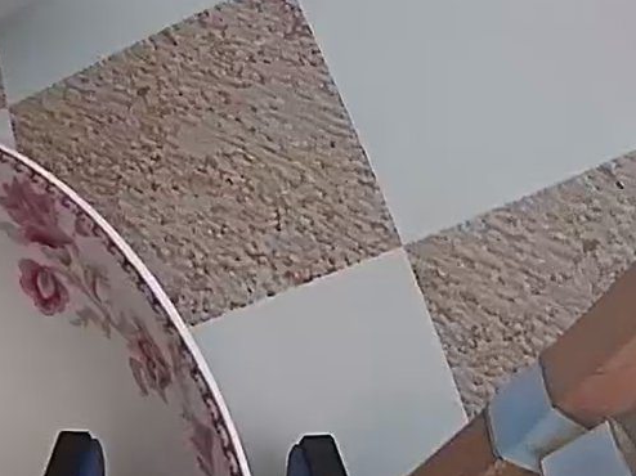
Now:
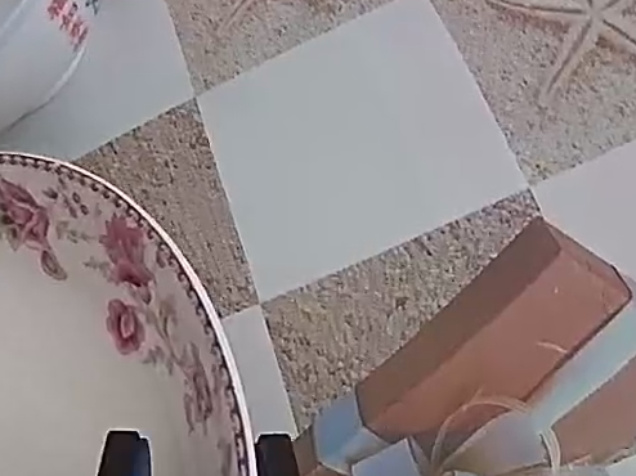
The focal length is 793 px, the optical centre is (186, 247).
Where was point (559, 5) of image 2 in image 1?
out of view
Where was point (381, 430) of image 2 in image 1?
[576, 411]
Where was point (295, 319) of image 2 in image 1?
[454, 267]
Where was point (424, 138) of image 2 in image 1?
[598, 42]
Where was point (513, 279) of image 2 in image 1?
out of view
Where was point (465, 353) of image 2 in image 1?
out of view
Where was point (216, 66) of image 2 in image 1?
out of view
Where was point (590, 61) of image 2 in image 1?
out of view
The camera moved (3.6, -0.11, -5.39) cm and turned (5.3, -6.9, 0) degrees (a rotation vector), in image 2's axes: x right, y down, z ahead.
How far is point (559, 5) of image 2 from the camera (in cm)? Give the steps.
In image 1: out of view, so can't triangulate
Depth ≈ 16.7 cm
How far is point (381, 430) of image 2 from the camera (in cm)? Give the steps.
In image 1: (576, 411)
Lens distortion: too large to triangulate
Depth ≈ 15.8 cm
